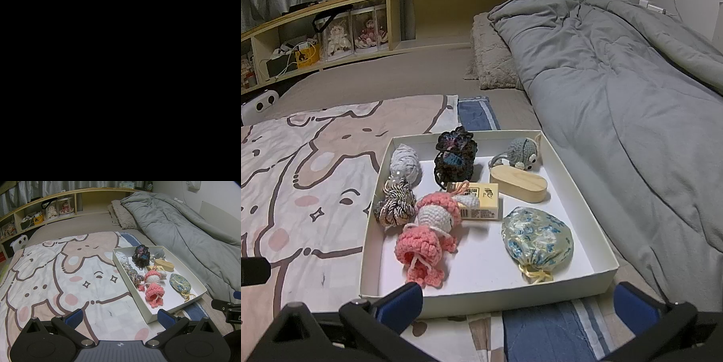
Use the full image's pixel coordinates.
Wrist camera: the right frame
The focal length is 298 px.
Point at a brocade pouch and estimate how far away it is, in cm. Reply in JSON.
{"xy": [538, 241], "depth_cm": 33.6}
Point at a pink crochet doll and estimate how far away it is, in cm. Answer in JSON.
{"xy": [431, 237], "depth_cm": 30.8}
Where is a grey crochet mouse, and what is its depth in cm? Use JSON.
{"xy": [520, 154], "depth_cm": 48.1}
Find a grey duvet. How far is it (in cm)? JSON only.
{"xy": [654, 114], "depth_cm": 41.4}
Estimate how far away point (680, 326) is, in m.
0.067
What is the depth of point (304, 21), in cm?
94.8
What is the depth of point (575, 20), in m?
0.761
